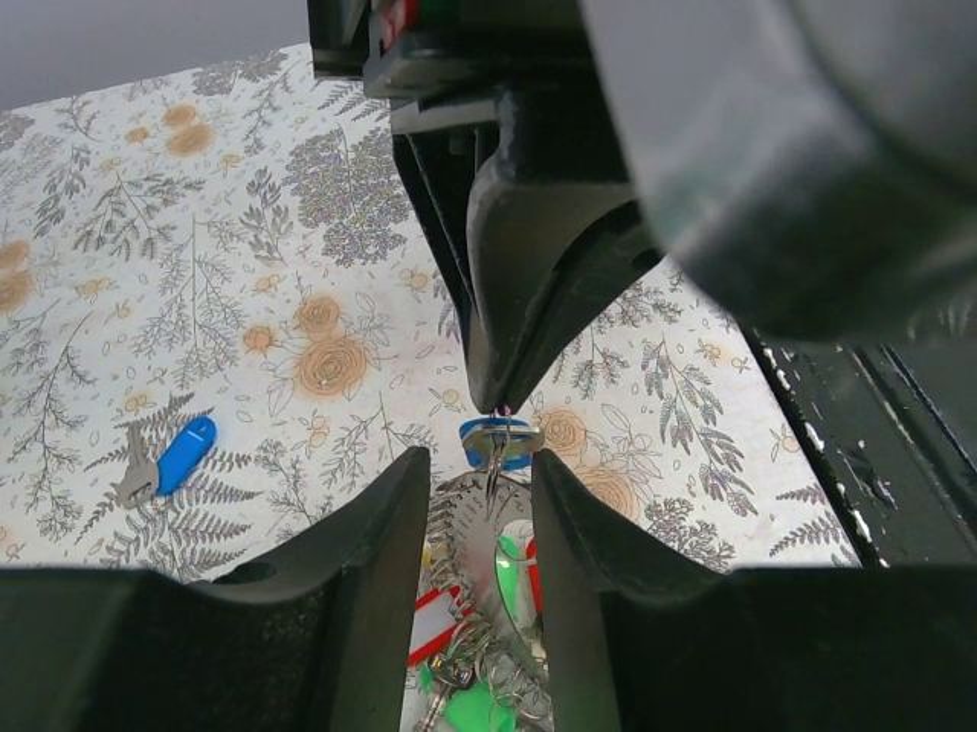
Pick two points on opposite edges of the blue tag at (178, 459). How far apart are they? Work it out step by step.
True span ≈ 4.3 cm
Edge pixels: (159, 484), (211, 420)
Apparent span = √((211 − 159)² + (484 − 420)²) = 82 px
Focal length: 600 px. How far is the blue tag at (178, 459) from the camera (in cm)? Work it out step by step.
Depth = focal length × true span ÷ apparent span = 600 × 4.3 ÷ 82 = 31.5 cm
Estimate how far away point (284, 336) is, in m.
0.368
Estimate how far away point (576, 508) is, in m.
0.097
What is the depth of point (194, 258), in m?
0.414
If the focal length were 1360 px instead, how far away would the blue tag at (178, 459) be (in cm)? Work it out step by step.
Depth = focal length × true span ÷ apparent span = 1360 × 4.3 ÷ 82 = 71.3 cm
